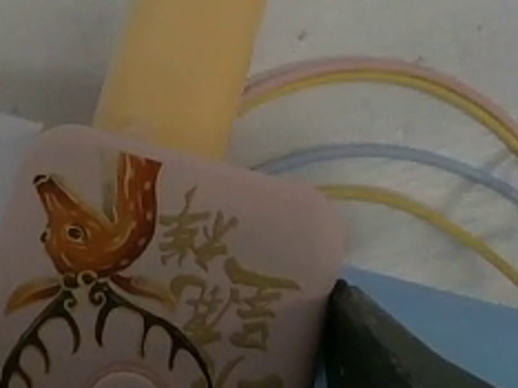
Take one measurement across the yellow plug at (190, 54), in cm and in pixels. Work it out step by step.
True size ≈ 2.5 cm
Edges: (123, 34), (248, 72)
Size in the image = √((248 − 123)² + (72 − 34)²) = 131 px
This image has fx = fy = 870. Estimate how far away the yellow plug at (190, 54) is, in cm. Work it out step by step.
Depth = focal length × true size ÷ size in the image = 870 × 2.5 ÷ 131 = 16.6 cm
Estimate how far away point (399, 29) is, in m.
0.226
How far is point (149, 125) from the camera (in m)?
0.160
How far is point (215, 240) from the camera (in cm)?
13.6
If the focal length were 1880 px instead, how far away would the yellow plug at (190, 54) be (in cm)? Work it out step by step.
Depth = focal length × true size ÷ size in the image = 1880 × 2.5 ÷ 131 = 35.9 cm
